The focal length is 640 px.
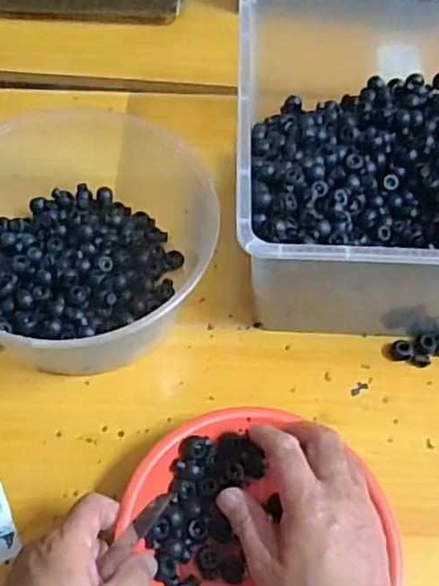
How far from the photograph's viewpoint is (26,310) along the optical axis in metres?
0.534

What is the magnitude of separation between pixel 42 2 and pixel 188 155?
343 mm

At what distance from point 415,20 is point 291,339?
418mm

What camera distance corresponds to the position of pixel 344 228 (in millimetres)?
535

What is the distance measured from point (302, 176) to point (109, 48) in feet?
1.254

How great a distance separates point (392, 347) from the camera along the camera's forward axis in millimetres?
545

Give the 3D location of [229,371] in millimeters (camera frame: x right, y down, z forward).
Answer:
(8, 68, 534)

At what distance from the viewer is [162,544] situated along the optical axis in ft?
1.419

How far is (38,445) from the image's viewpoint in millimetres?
492

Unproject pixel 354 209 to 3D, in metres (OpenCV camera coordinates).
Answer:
(0.116, -0.071, 0.563)

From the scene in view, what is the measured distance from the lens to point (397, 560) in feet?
1.417

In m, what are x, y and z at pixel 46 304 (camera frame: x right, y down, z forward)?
(-0.148, 0.011, 0.534)

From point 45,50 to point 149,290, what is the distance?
0.384 meters

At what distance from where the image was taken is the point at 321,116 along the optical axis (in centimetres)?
63.3

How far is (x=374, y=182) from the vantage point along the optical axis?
0.585 m

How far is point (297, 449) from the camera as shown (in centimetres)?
40.7

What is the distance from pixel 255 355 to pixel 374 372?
10.2 centimetres
